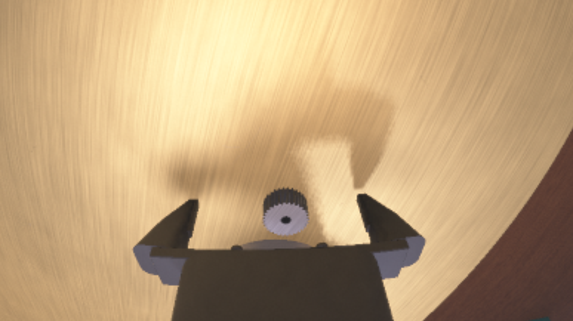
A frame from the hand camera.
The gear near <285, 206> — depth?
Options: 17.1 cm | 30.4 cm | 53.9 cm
17.1 cm
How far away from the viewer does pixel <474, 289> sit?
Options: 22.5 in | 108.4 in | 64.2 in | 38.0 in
64.2 in
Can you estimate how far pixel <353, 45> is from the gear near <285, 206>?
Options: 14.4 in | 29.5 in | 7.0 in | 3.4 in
3.4 in
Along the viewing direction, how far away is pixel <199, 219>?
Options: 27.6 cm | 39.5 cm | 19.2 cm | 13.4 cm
19.2 cm
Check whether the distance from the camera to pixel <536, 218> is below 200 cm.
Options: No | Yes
Yes
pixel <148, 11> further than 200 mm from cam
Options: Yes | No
No
